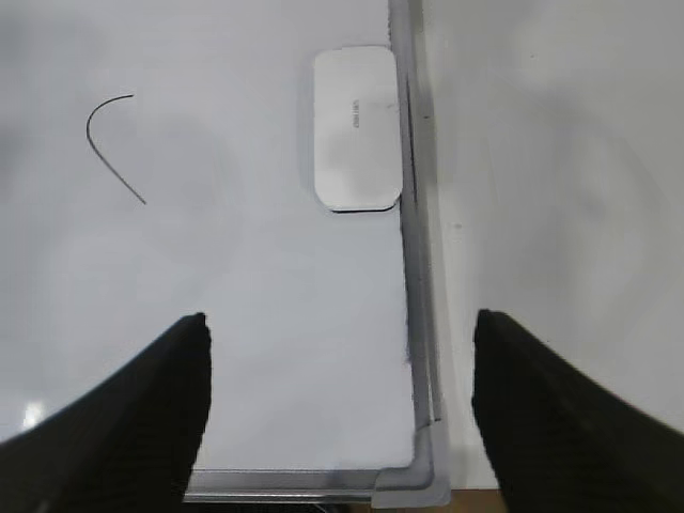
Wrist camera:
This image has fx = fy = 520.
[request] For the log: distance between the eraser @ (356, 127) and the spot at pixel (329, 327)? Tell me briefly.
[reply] About 14.4 cm.
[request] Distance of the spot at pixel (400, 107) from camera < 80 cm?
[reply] Yes.
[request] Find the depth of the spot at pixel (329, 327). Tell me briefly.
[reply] It's about 36.7 cm away.
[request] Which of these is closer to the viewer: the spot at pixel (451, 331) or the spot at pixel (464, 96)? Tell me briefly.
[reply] The spot at pixel (451, 331) is closer to the camera.
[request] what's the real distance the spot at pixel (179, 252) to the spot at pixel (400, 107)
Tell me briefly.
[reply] approx 19.6 cm
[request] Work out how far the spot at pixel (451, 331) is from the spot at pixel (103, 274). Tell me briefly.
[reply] I'd say 25.5 cm.
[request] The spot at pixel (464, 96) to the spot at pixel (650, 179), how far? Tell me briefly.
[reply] I get 15.3 cm.
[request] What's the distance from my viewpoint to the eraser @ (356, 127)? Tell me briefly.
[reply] Roughly 37.6 cm from the viewpoint.
